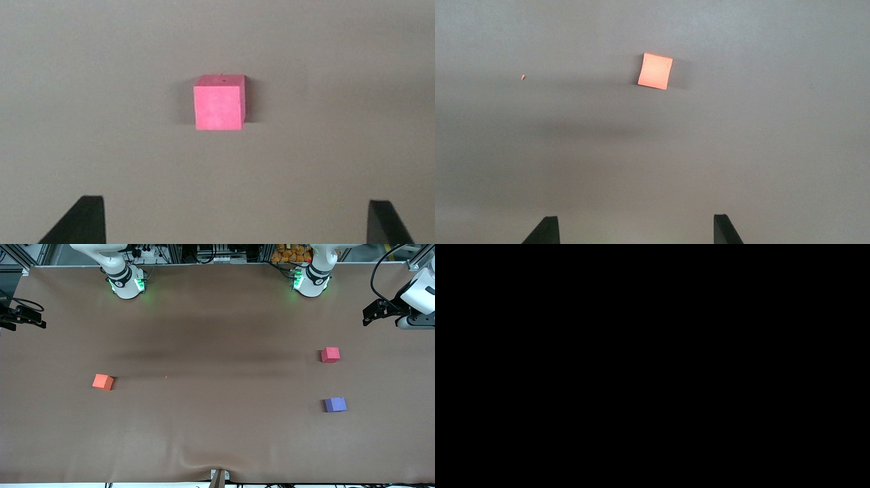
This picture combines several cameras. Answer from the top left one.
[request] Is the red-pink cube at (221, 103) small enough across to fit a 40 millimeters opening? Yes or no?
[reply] No.
